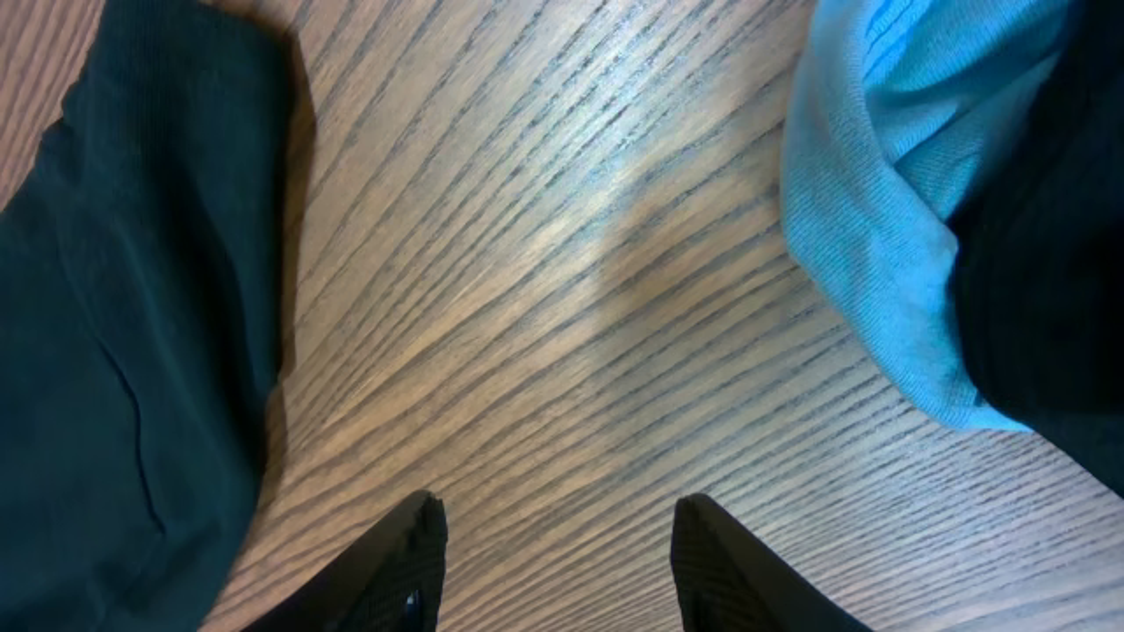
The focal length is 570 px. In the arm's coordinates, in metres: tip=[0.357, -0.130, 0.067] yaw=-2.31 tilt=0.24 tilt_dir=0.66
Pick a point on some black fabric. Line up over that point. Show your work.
Black fabric: at (1040, 222)
Where the gripper would land: (621, 340)
Gap right in the picture ≈ 0.081 m
Gap up in the picture ≈ 0.044 m
Picture right, in the arm's axes = (cos(yaw), sin(yaw)) = (cos(-2.31), sin(-2.31)) = (-0.674, -0.739)
Picture up, in the arm's axes = (-sin(yaw), cos(yaw)) = (0.739, -0.674)
Move = gap right * picture right + gap up * picture up = 0.081 * (-0.674, -0.739) + 0.044 * (0.739, -0.674) = (-0.022, -0.090) m
Target = tip + move = (0.357, -0.130) + (-0.022, -0.090) = (0.335, -0.220) m
Distance to move = sqrt((-0.022)^2 + (-0.090)^2) = 0.093 m
Already lined up (within 0.02 m)? 0.093 >= 0.02, so no
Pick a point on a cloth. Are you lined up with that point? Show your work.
Cloth: at (137, 218)
Where the gripper would land: (621, 340)
Gap right in the picture ≈ -0.161 m
Gap up in the picture ≈ 0.027 m
Picture right, in the arm's axes = (cos(yaw), sin(yaw)) = (cos(-2.31), sin(-2.31)) = (-0.674, -0.739)
Picture up, in the arm's axes = (-sin(yaw), cos(yaw)) = (0.739, -0.674)
Move = gap right * picture right + gap up * picture up = -0.161 * (-0.674, -0.739) + 0.027 * (0.739, -0.674) = (0.128, 0.101) m
Target = tip + move = (0.357, -0.130) + (0.128, 0.101) = (0.485, -0.029) m
Distance to move = sqrt(0.128^2 + 0.101^2) = 0.163 m
Lined up (within 0.02 m)? 0.163 >= 0.02, so no
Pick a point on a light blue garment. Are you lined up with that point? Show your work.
Light blue garment: at (922, 71)
Where the gripper would land: (621, 340)
Gap right in the picture ≈ 0.056 m
Gap up in the picture ≈ 0.070 m
Picture right, in the arm's axes = (cos(yaw), sin(yaw)) = (cos(-2.31), sin(-2.31)) = (-0.674, -0.739)
Picture up, in the arm's axes = (-sin(yaw), cos(yaw)) = (0.739, -0.674)
Move = gap right * picture right + gap up * picture up = 0.056 * (-0.674, -0.739) + 0.070 * (0.739, -0.674) = (0.014, -0.089) m
Target = tip + move = (0.357, -0.130) + (0.014, -0.089) = (0.371, -0.219) m
Distance to move = sqrt(0.014^2 + (-0.089)^2) = 0.090 m
Lined up (within 0.02 m)? 0.090 >= 0.02, so no
